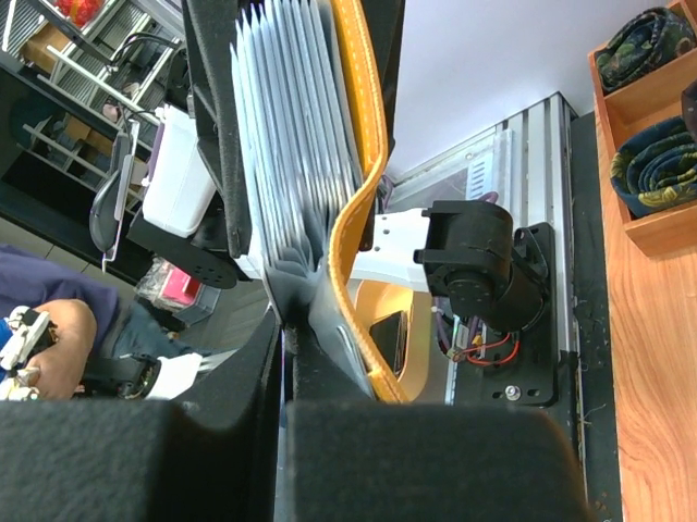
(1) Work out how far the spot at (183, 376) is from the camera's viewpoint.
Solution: Approximately 0.960 m.
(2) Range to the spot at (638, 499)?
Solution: Approximately 0.345 m.
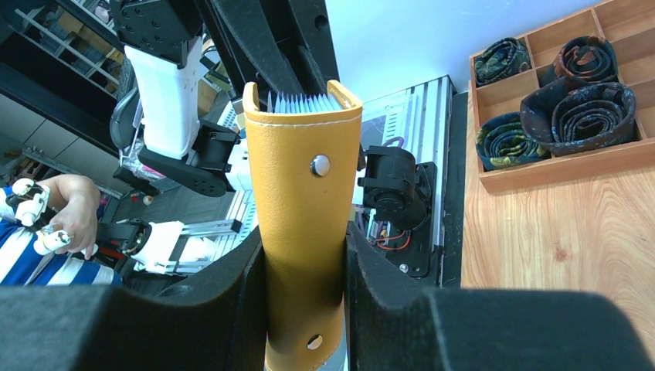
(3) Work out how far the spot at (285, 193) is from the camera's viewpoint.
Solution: Approximately 0.098 m.
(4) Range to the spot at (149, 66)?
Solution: Approximately 0.315 m.
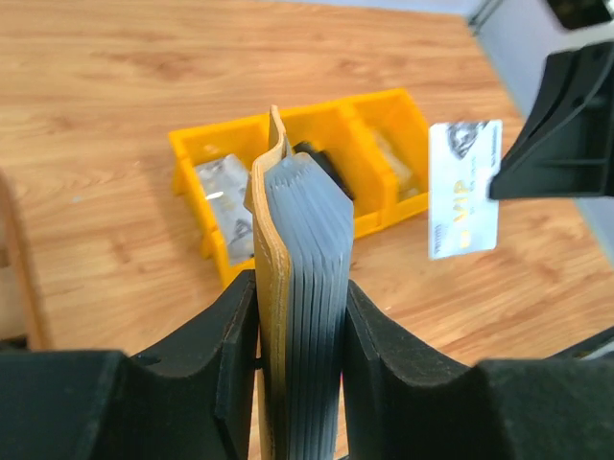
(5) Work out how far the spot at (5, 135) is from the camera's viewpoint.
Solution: Approximately 0.468 m.
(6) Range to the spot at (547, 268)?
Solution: Approximately 0.676 m.
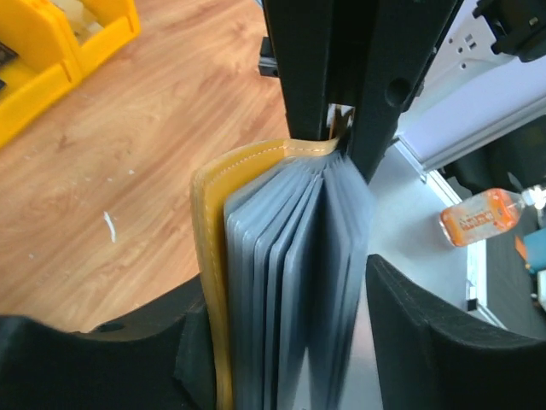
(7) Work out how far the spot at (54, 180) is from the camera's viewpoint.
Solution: Approximately 0.388 m.
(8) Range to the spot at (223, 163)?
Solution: Approximately 0.098 m.
